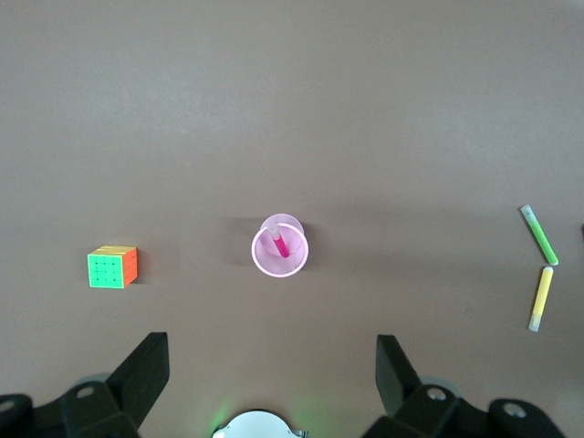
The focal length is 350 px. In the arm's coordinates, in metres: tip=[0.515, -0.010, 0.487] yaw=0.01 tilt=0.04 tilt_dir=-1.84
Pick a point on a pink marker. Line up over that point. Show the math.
Pink marker: at (272, 227)
Going straight down, the gripper lands at: (292, 225)
Error right in the image ≈ -0.033 m
Error up in the image ≈ -0.002 m
Image right, in the arm's axes = (cos(yaw), sin(yaw)) = (cos(0.01), sin(0.01)) = (1.000, 0.010)
Image up, in the arm's axes = (-sin(yaw), cos(yaw)) = (-0.010, 1.000)
Move = error right * image right + error up * image up = -0.033 * (1.000, 0.010) + (-0.002) * (-0.010, 1.000) = (-0.033, -0.002) m
New position = tip + move = (0.515, -0.010) + (-0.033, -0.002) = (0.482, -0.012) m
Length of the move = sqrt((-0.033)^2 + (-0.002)^2) = 0.033 m
Lined up already (within 0.02 m)? 0.033 >= 0.02, so no
